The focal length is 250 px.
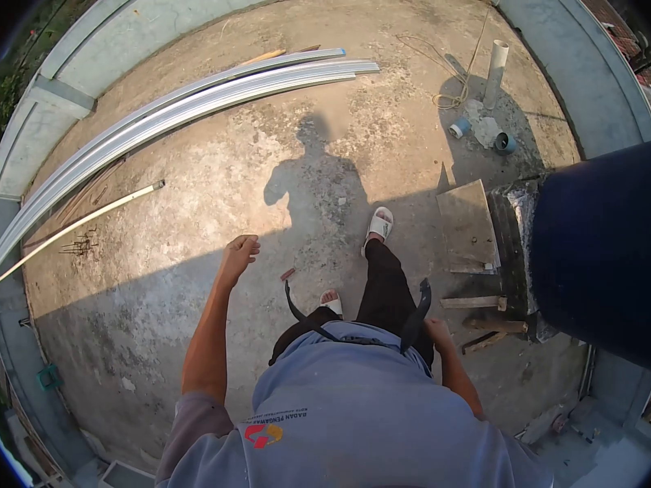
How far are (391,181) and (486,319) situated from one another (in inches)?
37.19

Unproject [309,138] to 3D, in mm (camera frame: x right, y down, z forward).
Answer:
(-91, -593, 1313)

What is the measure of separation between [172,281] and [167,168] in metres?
0.746

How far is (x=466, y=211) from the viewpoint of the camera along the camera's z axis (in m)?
1.064

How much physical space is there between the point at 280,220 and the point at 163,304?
37.74 inches

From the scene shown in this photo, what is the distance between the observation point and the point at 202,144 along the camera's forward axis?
53.77 inches

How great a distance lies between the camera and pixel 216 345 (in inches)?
16.20

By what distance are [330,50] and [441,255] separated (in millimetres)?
1532

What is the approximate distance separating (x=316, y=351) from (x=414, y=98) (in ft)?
4.968

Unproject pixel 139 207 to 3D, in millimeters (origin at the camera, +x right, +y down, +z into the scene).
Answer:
(-1287, -265, 1362)

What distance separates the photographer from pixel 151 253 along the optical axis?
1.349m

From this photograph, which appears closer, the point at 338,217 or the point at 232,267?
the point at 232,267

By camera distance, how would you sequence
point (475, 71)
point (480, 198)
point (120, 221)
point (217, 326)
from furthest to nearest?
point (120, 221), point (475, 71), point (480, 198), point (217, 326)

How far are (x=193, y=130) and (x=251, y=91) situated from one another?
1.555ft

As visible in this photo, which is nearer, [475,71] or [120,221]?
[475,71]

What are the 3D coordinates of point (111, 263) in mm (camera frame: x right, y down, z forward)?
(-1622, 123, 1372)

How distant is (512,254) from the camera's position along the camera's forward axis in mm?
871

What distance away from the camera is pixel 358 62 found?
126.7 centimetres

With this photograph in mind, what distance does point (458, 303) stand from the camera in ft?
3.755

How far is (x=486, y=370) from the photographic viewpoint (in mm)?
1217

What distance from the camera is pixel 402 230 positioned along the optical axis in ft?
4.236

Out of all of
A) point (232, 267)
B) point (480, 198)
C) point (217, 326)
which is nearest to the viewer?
point (217, 326)

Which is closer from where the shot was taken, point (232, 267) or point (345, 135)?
point (232, 267)
